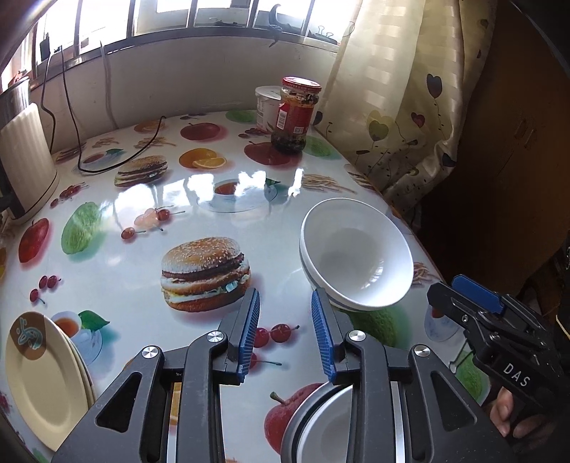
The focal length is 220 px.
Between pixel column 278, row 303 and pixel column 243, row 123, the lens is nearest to pixel column 278, row 303.
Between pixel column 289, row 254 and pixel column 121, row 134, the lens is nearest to pixel column 289, row 254.
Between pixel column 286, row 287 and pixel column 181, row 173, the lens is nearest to pixel column 286, row 287.
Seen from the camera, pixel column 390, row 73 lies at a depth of 13 in.
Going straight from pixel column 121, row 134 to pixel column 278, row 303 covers 19 in.
